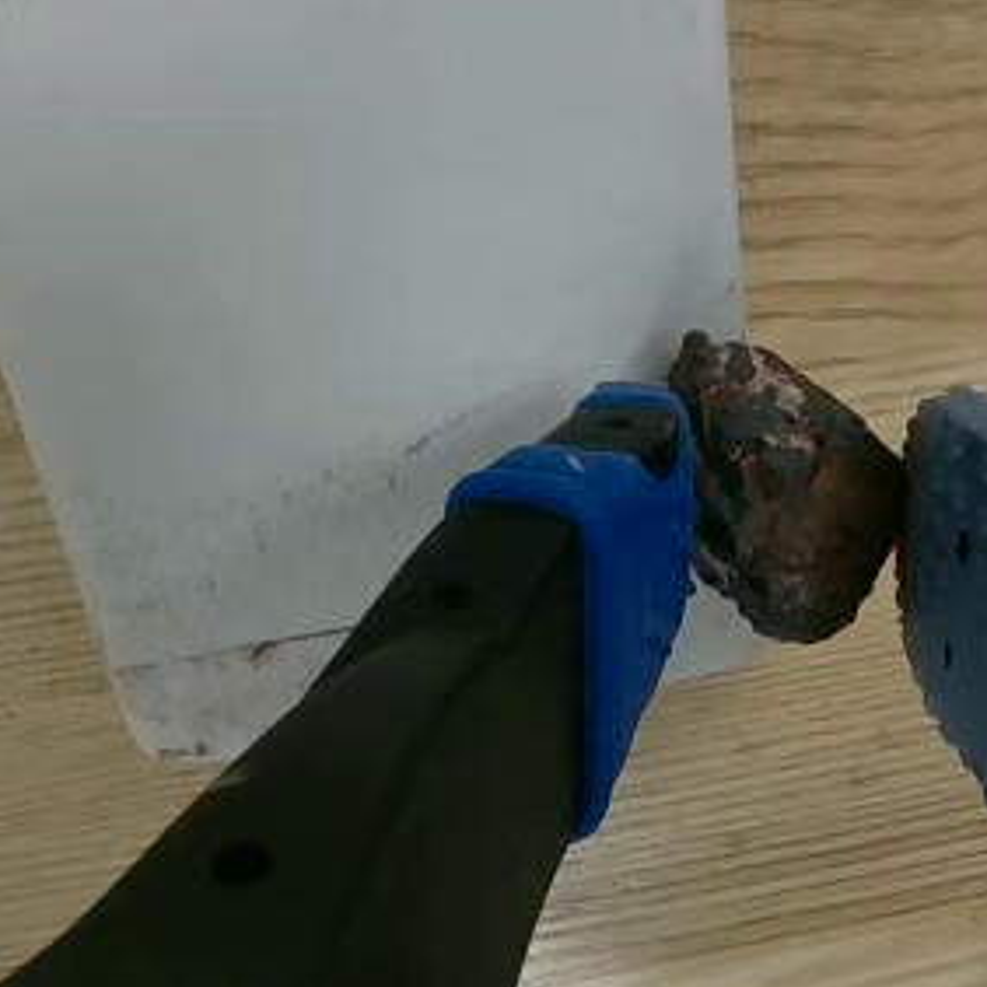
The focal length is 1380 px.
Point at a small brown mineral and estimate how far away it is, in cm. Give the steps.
Location: (775, 505)
Edges: (776, 356), (818, 640)
Apparent size = sqrt((818 - 776)^2 + (640 - 356)^2) = 287 px
True size: about 2.9 cm
Depth = focal length * true size / apparent size = 1380 * 2.9 / 287 = 13.9 cm
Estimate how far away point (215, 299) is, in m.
0.108
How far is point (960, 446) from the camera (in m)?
0.125
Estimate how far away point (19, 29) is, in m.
0.096
